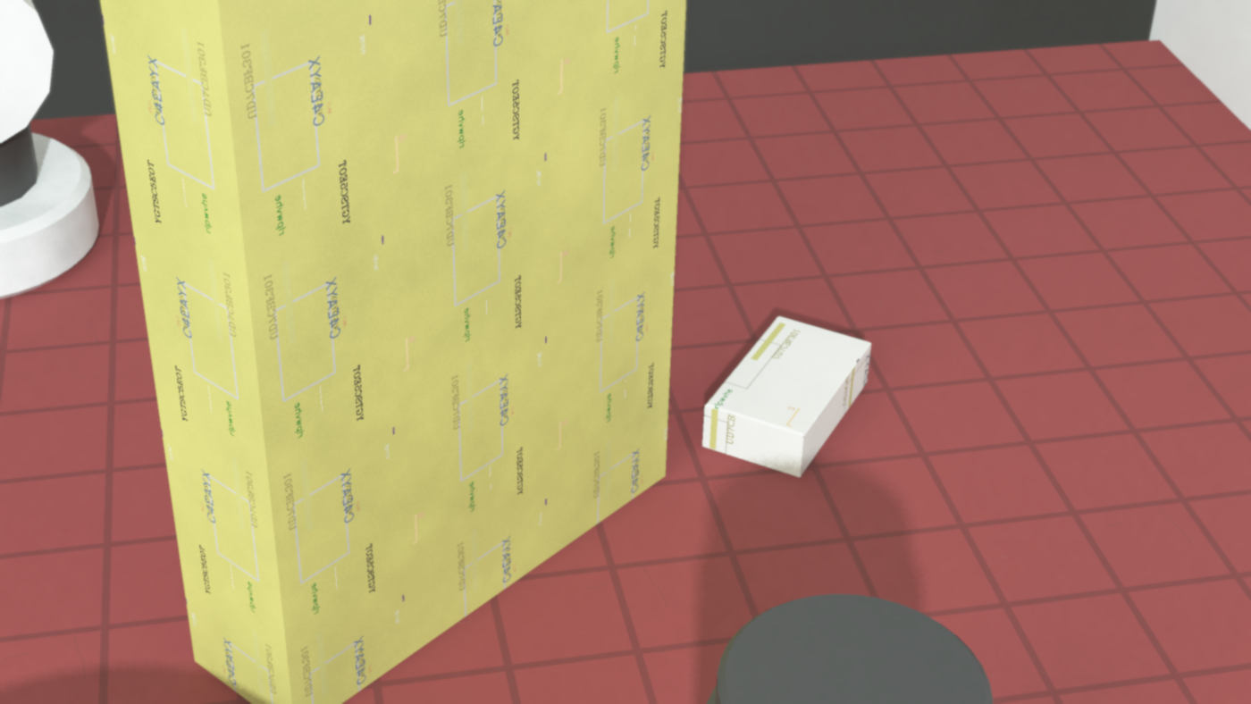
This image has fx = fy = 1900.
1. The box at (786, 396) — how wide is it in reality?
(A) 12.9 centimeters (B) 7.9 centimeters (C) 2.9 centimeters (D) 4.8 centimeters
(D) 4.8 centimeters
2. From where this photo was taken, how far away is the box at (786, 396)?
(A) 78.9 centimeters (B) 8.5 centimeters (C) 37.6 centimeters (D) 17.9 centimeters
(A) 78.9 centimeters
